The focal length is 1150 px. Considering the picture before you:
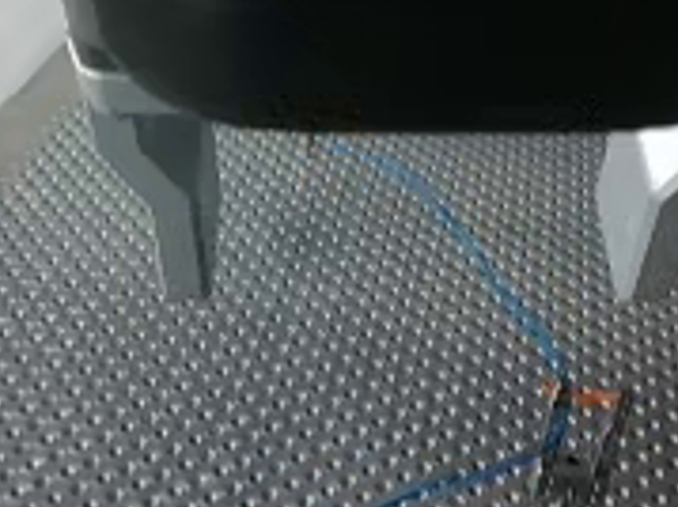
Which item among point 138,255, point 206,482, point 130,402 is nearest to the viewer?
point 206,482

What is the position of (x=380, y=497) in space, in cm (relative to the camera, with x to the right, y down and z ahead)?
(2.3, 13.3, 63.0)

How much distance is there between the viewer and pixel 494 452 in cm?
66.5

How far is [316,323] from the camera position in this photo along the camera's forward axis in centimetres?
74.8

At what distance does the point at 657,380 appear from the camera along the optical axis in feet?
2.390

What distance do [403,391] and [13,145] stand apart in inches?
15.52

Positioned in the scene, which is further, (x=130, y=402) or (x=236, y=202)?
(x=236, y=202)

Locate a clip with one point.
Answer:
(581, 437)

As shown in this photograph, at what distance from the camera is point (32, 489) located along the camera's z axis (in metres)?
0.616

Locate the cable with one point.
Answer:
(463,240)

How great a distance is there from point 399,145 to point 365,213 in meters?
0.110

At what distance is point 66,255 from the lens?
2.588ft

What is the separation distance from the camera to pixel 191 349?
71.8 centimetres

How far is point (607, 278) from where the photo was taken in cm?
81.5

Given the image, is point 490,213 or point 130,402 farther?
point 490,213

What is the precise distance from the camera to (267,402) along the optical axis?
2.246 feet

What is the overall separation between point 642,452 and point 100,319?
1.123ft

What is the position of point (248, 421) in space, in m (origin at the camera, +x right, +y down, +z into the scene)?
(-0.053, 0.098, 0.669)

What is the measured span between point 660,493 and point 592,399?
0.204 metres
